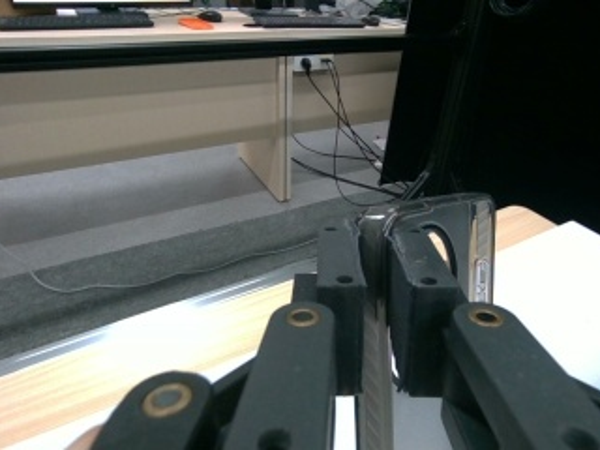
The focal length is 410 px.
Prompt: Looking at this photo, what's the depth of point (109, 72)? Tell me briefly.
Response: The depth is 138 cm.

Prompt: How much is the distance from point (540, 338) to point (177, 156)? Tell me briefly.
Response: Approximately 220 cm.

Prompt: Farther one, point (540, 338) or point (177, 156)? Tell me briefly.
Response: point (177, 156)

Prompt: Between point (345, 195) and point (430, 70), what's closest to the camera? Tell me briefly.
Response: point (430, 70)

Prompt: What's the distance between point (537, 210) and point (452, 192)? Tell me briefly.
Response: Somewhere around 35 cm.

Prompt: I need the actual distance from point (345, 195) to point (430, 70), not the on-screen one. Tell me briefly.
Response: Roughly 76 cm in a straight line.

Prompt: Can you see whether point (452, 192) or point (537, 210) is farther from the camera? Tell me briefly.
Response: The farther one is point (452, 192).

